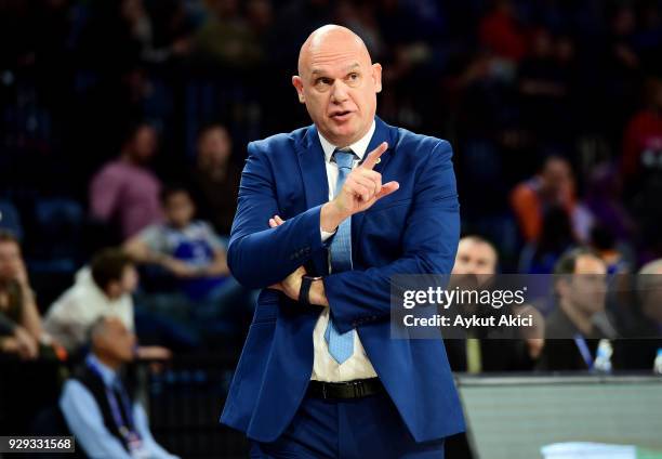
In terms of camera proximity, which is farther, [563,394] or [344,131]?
[563,394]

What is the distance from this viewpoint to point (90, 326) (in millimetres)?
15008

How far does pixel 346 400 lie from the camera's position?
21.7 ft

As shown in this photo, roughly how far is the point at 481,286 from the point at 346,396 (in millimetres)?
898

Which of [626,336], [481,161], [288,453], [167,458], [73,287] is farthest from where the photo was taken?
[481,161]

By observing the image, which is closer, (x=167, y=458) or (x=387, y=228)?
(x=387, y=228)

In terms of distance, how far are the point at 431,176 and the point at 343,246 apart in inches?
12.9

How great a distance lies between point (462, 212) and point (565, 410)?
13677 mm

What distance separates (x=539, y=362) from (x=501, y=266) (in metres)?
7.95

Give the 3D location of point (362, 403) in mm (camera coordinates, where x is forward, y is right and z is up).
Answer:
(6617, 86, -467)

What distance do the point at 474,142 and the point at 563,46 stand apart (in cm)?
279

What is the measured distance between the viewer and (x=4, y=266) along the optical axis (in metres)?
14.7

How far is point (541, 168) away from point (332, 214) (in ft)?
53.2

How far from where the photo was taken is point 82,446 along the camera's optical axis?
43.7 feet

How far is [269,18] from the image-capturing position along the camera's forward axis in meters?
23.0

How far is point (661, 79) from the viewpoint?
24.0 m

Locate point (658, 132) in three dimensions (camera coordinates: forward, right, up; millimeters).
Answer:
(23203, 3083, 912)

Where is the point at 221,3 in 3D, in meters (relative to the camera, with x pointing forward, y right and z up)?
(22.33, -1.00, 2.05)

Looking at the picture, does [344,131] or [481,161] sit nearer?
[344,131]

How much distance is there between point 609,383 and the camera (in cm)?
892

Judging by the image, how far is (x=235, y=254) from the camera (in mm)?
6867

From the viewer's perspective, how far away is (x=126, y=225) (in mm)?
18953

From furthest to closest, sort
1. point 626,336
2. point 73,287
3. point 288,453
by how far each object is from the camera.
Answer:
point 73,287
point 626,336
point 288,453
